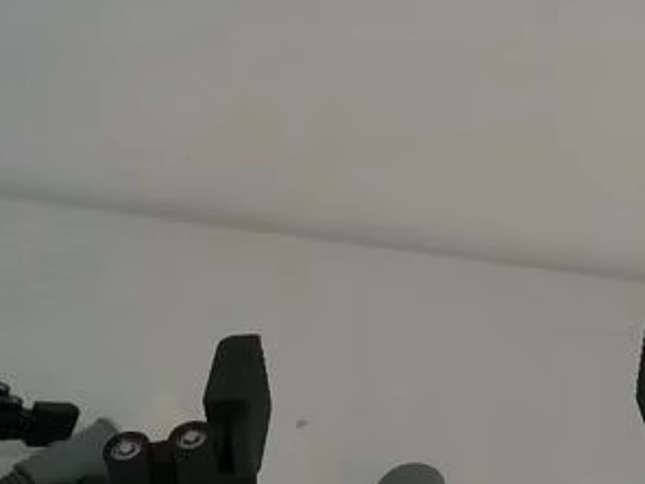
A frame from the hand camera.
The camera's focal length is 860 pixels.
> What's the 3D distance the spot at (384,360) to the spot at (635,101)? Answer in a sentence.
The segment joining the spot at (384,360) and the spot at (635,101) has a length of 0.172 metres.
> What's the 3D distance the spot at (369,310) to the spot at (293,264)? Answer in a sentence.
The segment joining the spot at (369,310) and the spot at (293,264) has a length of 0.057 metres.
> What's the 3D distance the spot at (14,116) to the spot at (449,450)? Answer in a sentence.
The segment joining the spot at (14,116) and the spot at (449,450) has a length of 0.316 metres.
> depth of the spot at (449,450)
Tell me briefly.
The spot at (449,450) is at a depth of 0.345 metres.
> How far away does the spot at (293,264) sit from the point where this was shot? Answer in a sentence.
Relative to the camera, the spot at (293,264) sits at a depth of 0.462 metres.
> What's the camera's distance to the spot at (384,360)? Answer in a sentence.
The range from the camera to the spot at (384,360) is 0.395 metres.
